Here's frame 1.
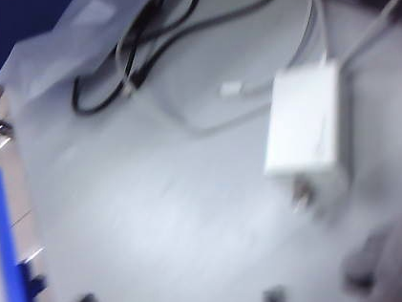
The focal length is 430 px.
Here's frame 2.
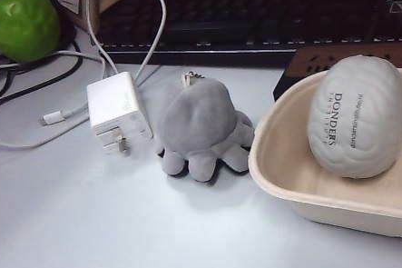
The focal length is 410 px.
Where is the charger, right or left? Left
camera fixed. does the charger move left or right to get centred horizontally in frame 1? Left
